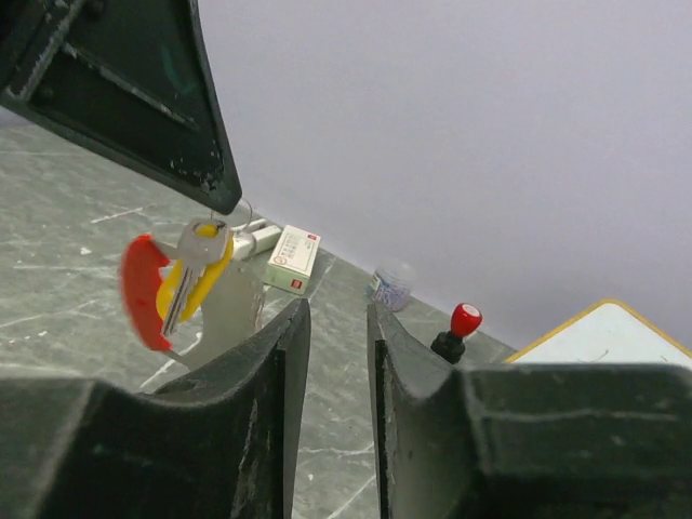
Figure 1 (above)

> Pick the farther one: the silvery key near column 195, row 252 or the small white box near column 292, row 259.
the small white box
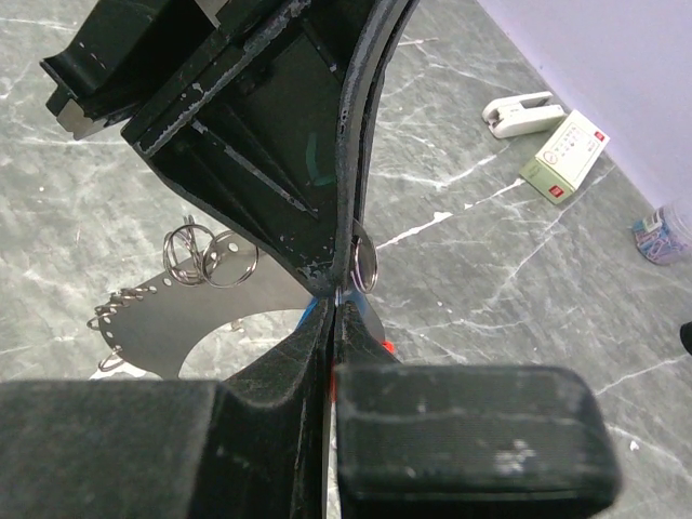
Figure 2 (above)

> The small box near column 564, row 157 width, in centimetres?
approx. 5.5 cm
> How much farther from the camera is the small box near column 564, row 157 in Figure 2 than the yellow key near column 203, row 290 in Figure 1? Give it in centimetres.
28.7 cm
